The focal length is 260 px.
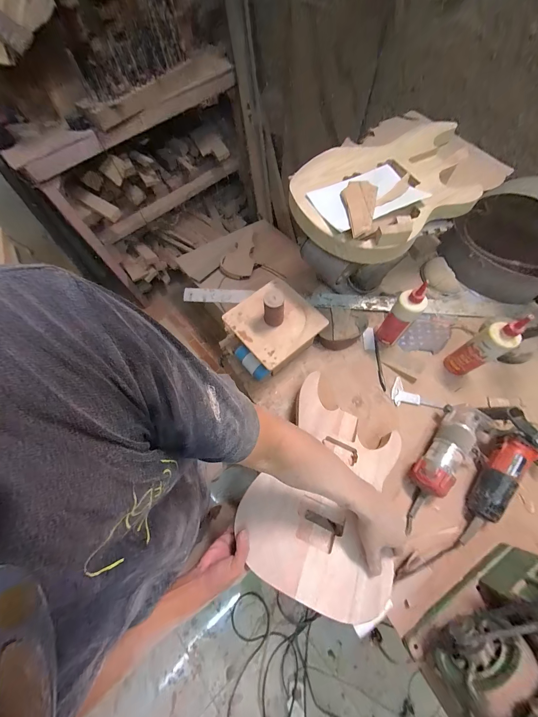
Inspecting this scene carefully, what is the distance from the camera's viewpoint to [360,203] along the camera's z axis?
54.3 centimetres

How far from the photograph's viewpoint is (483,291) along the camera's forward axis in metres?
0.800

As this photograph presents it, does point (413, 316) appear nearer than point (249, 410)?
No

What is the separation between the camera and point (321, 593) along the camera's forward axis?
445 mm

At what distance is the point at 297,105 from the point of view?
1.181 m

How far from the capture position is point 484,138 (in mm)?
732

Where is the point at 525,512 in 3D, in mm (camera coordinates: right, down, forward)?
(566, 341, 574)

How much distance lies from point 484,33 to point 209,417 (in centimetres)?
108.7

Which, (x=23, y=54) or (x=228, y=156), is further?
(x=228, y=156)

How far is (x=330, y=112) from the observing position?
3.737 feet

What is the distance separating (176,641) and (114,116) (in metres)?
2.037

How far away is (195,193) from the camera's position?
1.436m

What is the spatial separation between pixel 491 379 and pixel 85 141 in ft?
5.008

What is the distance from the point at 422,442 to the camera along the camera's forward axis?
652 mm

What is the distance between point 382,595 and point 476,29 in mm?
1261

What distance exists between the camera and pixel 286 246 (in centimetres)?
143.2

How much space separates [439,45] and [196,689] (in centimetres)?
226.8

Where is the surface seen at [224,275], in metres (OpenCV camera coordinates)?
(-0.234, -0.440, 1.372)

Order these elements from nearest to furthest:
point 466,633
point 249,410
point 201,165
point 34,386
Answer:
point 34,386, point 249,410, point 466,633, point 201,165

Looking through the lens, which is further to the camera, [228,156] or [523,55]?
[228,156]

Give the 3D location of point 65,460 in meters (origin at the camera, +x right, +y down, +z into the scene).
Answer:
(-0.118, 0.059, 0.151)

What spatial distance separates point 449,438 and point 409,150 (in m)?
0.682

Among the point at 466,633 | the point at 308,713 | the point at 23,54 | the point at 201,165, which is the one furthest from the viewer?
the point at 201,165
